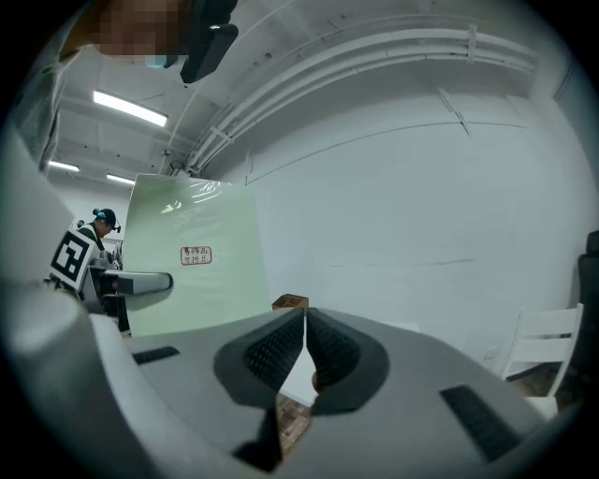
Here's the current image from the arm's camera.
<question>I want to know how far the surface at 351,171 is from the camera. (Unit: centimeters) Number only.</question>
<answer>106.7</answer>
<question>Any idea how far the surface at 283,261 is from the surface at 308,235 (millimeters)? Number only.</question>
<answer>359</answer>
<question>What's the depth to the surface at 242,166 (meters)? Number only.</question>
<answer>2.015</answer>
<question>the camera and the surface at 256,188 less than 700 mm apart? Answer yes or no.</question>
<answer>no</answer>
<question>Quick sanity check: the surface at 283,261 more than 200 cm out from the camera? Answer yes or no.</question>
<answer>no</answer>
